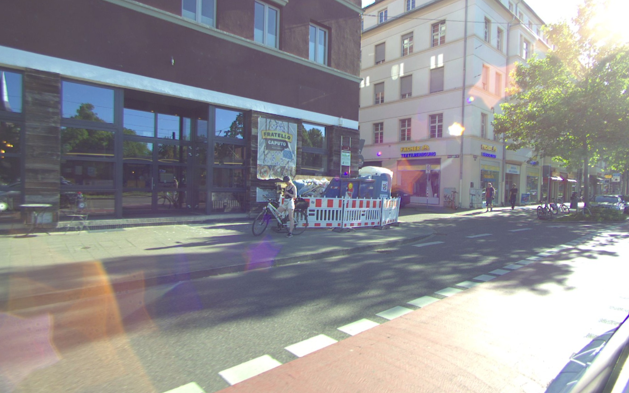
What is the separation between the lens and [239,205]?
14.5 meters

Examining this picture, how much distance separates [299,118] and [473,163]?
52.2 ft

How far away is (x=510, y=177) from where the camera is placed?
103 ft

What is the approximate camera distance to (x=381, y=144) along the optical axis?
2982 centimetres

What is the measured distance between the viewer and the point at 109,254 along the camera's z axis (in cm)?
655

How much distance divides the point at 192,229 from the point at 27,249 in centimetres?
373

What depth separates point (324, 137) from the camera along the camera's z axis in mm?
15403

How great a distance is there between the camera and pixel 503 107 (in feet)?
88.8

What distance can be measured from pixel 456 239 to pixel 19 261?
1062cm

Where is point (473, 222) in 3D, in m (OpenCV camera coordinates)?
(6.99, 1.09, 15.19)

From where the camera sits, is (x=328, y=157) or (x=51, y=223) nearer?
(x=51, y=223)

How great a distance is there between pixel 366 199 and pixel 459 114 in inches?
652

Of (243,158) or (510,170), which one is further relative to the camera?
(510,170)

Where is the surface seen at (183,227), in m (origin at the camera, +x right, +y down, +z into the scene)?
(-3.86, 0.87, 10.00)

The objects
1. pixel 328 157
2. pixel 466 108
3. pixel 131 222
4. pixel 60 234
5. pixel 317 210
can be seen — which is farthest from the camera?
pixel 466 108

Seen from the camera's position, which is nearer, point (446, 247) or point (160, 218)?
point (446, 247)

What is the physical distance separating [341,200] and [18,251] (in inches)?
317

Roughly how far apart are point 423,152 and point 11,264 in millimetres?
25461

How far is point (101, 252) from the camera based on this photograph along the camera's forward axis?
6635 millimetres

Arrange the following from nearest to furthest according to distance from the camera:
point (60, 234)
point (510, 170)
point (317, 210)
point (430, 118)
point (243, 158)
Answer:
point (60, 234) < point (317, 210) < point (243, 158) < point (430, 118) < point (510, 170)

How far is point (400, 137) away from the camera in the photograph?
28568 millimetres

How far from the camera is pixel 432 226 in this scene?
14.1 m

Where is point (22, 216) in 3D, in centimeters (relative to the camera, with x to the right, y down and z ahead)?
(-731, 48, 838)
